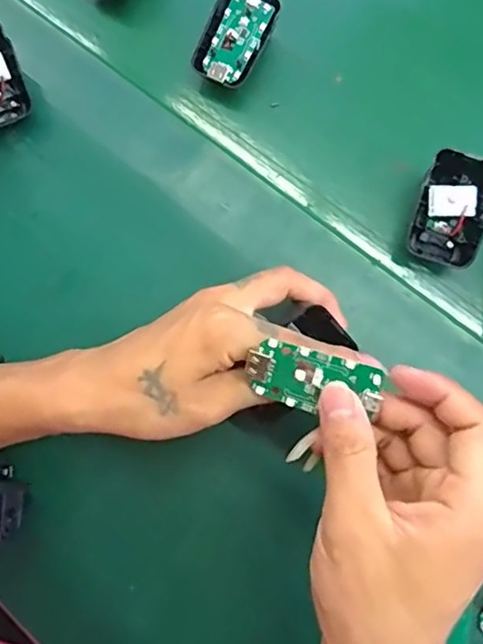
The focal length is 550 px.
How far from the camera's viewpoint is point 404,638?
0.240 m

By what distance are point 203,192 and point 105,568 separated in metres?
0.233

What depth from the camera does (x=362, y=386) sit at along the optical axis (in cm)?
27.2

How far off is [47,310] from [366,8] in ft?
1.254

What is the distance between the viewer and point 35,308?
35.7 cm

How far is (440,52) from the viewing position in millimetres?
485

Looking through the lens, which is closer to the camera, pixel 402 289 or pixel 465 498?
pixel 465 498

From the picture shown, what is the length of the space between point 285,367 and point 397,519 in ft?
0.256

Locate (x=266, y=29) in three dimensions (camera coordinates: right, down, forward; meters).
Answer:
(0.018, -0.204, 0.356)

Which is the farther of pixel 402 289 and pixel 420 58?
pixel 420 58

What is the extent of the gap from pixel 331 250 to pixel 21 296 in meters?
0.206

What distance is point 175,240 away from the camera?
0.352 metres

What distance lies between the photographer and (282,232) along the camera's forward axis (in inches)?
13.98

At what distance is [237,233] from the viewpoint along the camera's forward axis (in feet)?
1.160

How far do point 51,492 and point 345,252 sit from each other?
22.9 cm

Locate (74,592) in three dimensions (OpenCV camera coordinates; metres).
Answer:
(-0.096, 0.150, 0.342)

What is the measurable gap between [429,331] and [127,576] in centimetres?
23.0

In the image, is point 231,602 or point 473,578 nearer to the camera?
point 473,578

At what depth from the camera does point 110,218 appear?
0.356 m

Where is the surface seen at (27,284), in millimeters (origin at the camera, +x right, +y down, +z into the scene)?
(-143, -27, 360)

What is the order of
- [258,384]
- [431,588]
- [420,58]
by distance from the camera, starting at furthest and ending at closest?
[420,58] → [258,384] → [431,588]

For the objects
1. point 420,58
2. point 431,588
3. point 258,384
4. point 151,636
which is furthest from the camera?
point 420,58

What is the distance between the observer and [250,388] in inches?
11.33
